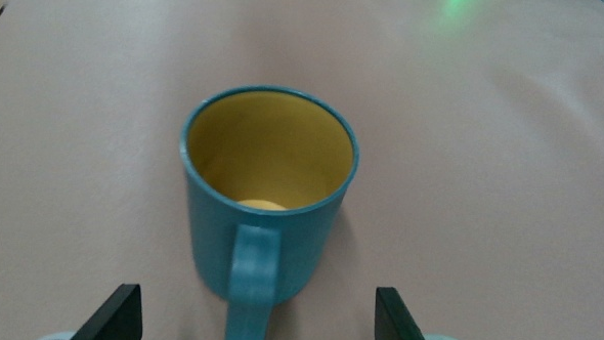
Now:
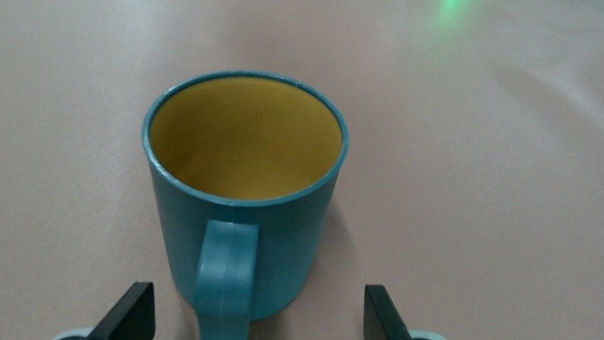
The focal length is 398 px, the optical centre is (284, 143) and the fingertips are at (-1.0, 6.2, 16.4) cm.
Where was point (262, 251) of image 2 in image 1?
[283, 251]
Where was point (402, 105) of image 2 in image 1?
[404, 108]
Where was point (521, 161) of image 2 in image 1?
[513, 165]
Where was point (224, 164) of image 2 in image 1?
[243, 165]
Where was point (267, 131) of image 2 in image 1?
[284, 138]
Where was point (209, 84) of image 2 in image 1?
[236, 97]
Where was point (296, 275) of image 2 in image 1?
[306, 269]
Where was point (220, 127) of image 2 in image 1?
[242, 134]
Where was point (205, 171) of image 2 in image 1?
[226, 171]
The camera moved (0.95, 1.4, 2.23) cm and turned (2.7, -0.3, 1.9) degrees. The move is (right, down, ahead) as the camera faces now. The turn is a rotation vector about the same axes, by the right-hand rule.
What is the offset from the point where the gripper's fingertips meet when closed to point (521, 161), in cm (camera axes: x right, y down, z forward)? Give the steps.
Same point in image 1: (513, 165)
Lens distortion: small
Corrected for the turn = (513, 165) rotated by (-2.7, 0.3, -1.9) degrees = (517, 176)
Parallax in y = 176 − 161 = 15 px
Pixels from centre = 176 − 143 = 33 px
Depth = (focal length × move down − pixels from centre × move ahead) / parallax = (398 × 1.4 − 33 × 2.23) / 15 = (557.2 − 73.59) / 15 = 483.61 / 15 = 32.2 cm
Right of the camera ≈ 19.4 cm
Down from the camera ≈ 1.4 cm
Offset = (right, down, depth) − fingertips = (19.4, 1.4, 32.2) − (-1.0, 6.2, 16.4) = (20.4, -4.8, 15.8) cm
Would the fingertips close on that exact spot? no
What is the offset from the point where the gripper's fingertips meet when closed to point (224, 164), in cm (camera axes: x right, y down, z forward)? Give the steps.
Same point in image 1: (243, 165)
Lens distortion: small
Corrected for the turn = (243, 165) rotated by (-2.7, 0.3, -1.9) degrees = (246, 185)
Parallax in x = 246 − 224 = 22 px
Pixels from centre = 246 − 284 = -38 px
Depth = (focal length × move right − pixels from centre × move ahead) / parallax = (398 × 0.95 − (-38) × 2.23) / 22 = (378.1 − (-84.74)) / 22 = 462.84 / 22 = 21.0 cm
Right of the camera = (x − centre x) × depth / focal length = (224 − 284) × 21.0 / 398 = -3.2 cm
Down from the camera = (y − centre y) × depth / focal length = (164 − 143) × 21.0 / 398 = 1.1 cm
Offset = (right, down, depth) − fingertips = (-3.2, 1.1, 21.0) − (-1.0, 6.2, 16.4) = (-2.2, -5.1, 4.6) cm
Would the fingertips close on that exact spot? no
